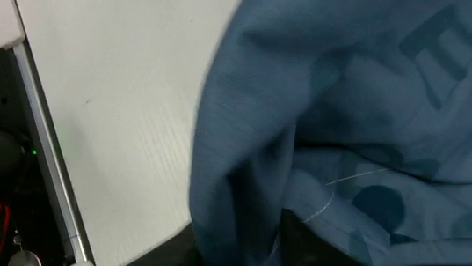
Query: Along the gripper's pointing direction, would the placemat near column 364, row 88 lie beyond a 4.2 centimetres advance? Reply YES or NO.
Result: YES
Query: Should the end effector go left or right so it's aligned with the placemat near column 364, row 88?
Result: right
